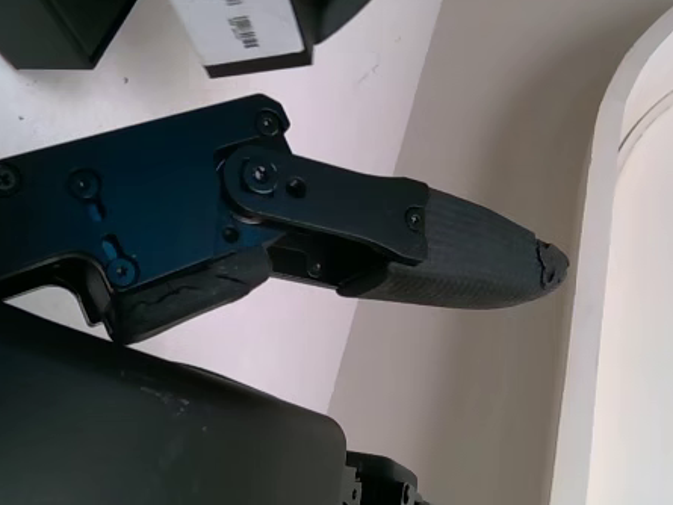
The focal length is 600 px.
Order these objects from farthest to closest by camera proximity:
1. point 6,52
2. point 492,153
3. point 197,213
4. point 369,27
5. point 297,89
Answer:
point 492,153, point 369,27, point 297,89, point 6,52, point 197,213

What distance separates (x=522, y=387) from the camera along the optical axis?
2.640 feet

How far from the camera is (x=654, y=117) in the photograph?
42.31 inches

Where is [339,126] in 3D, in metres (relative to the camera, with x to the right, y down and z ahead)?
(0.002, -0.123, 0.590)

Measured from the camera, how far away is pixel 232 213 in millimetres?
88

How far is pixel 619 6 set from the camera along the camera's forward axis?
45.42 inches

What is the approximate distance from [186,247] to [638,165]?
3.598ft

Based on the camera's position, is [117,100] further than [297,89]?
No

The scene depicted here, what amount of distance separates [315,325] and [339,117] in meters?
0.216

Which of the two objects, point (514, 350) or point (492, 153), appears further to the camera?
point (492, 153)

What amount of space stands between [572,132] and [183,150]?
111.6 centimetres

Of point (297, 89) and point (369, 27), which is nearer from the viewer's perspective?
point (297, 89)

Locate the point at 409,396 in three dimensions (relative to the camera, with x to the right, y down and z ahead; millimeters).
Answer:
(100, 200, 826)

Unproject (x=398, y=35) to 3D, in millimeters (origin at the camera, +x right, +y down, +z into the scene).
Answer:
(75, -266, 744)

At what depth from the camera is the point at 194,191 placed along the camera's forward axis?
8.5 centimetres

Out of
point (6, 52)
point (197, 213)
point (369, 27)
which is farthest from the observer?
point (369, 27)

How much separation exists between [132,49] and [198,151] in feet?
0.730

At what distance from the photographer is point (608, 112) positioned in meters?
0.894

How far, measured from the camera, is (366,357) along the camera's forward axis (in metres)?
0.863

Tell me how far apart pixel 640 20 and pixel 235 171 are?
125.1 cm

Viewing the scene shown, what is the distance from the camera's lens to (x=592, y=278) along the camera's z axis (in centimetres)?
75.3

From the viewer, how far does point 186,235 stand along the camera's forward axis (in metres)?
0.083

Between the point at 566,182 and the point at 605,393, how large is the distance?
398mm
